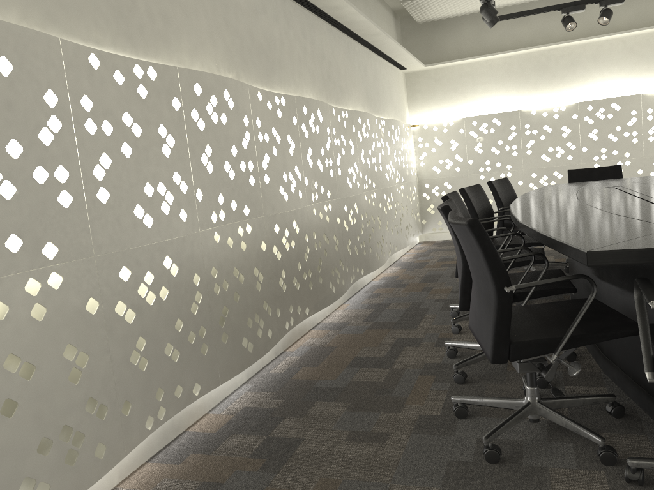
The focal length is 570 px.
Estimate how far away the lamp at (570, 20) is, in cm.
460.8
